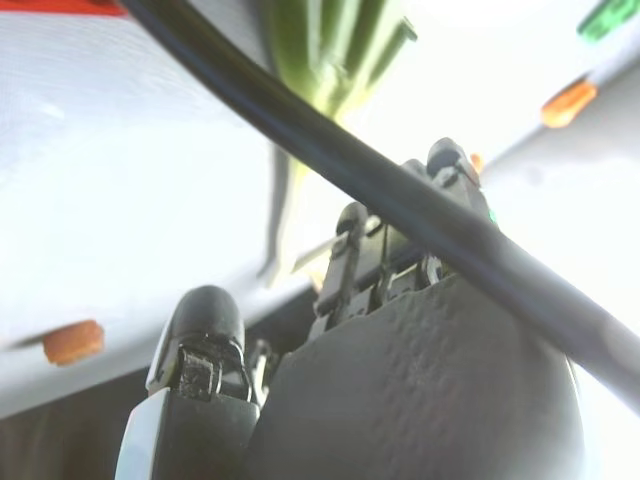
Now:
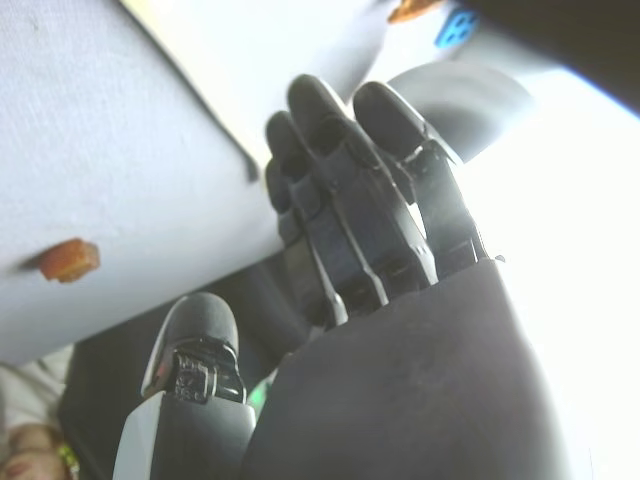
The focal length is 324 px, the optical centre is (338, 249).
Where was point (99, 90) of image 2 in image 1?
[219, 213]
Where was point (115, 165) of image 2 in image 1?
[178, 262]
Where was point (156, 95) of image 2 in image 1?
[250, 219]
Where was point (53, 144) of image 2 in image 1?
[154, 245]
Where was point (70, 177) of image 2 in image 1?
[139, 269]
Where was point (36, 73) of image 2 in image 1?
[193, 200]
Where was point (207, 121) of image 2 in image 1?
[265, 236]
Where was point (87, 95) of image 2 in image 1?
[209, 215]
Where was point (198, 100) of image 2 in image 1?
[271, 223]
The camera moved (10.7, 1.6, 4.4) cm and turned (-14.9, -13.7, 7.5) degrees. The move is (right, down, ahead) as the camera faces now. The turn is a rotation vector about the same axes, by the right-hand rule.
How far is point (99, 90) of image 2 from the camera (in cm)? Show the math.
Match in image 1: (219, 213)
Lens distortion: small
Corrected for the turn = (219, 213) rotated by (14.9, 13.7, -7.5) degrees = (288, 139)
Parallax in x = 288 - 99 = 189 px
Pixels from centre = 288 - 338 = -50 px
Depth = (focal length * move right - pixels from centre * move ahead) / parallax = (324 * 10.7 - (-50) * 4.4) / 189 = (3466.8 - (-220)) / 189 = 3686.8 / 189 = 19.5 cm
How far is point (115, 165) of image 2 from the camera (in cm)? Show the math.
Match in image 1: (178, 262)
Lens distortion: small
Corrected for the turn = (178, 262) rotated by (14.9, 13.7, -7.5) degrees = (262, 194)
Parallax in x = 262 - 115 = 147 px
Pixels from centre = 262 - 338 = -76 px
Depth = (focal length * move right - pixels from centre * move ahead) / parallax = (324 * 10.7 - (-76) * 4.4) / 147 = (3466.8 - (-334.4)) / 147 = 3801.2 / 147 = 25.9 cm
